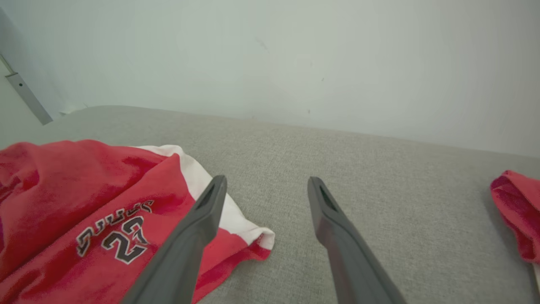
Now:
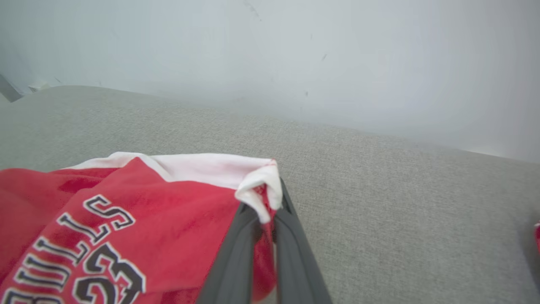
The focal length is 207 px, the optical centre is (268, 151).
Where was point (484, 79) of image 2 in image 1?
[459, 92]
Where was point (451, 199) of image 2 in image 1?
[425, 171]
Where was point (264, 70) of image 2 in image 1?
[272, 93]
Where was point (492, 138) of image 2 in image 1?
[477, 145]
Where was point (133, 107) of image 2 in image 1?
[168, 118]
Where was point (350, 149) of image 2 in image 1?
[345, 142]
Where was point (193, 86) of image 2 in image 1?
[210, 109]
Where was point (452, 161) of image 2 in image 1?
[428, 149]
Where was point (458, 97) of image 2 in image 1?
[440, 109]
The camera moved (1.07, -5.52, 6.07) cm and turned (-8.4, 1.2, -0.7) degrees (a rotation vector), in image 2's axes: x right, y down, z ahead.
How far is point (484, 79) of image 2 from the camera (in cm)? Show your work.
In image 1: (459, 92)
Lens distortion: too large to triangulate
Depth by eye ≈ 37.8 cm
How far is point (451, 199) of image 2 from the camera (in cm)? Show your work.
In image 1: (425, 171)
Lens distortion: too large to triangulate
Depth by eye ≈ 19.1 cm
